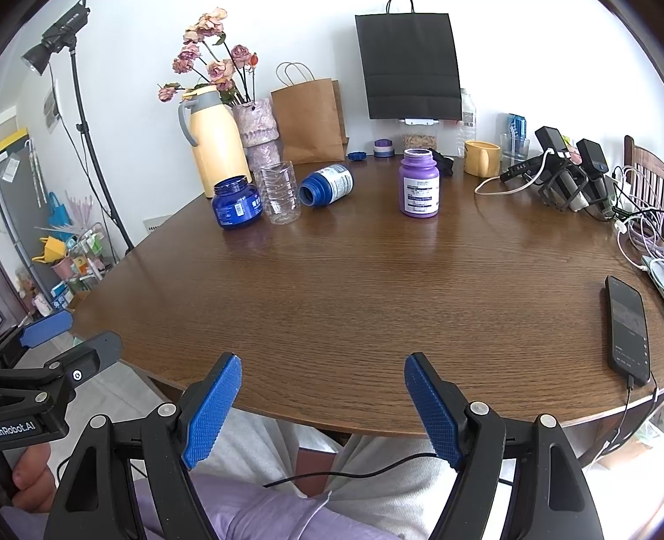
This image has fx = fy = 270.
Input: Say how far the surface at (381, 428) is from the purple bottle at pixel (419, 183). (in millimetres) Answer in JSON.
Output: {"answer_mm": 327}
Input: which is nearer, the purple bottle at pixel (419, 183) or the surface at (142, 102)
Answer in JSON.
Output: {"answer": "purple bottle at pixel (419, 183)"}
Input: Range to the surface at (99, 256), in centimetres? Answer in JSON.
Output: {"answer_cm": 123.3}
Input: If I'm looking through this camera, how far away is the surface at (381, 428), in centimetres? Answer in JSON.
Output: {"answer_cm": 15.7}
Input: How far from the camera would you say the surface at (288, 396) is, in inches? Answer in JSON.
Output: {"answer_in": 7.4}
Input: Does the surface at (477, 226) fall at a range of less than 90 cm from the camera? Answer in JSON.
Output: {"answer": true}
